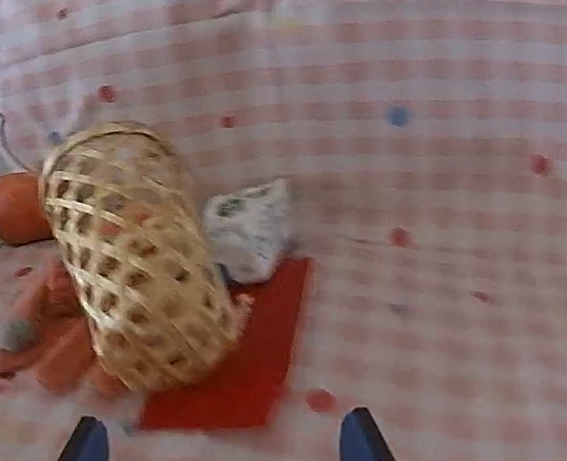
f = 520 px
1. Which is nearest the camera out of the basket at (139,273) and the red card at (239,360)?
the basket
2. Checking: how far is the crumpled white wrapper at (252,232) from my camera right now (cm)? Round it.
roughly 32 cm
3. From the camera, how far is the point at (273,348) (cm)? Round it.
roughly 26 cm
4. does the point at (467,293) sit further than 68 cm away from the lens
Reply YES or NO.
NO
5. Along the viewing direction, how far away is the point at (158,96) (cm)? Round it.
roughly 38 cm
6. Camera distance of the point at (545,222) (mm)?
roughly 368 mm
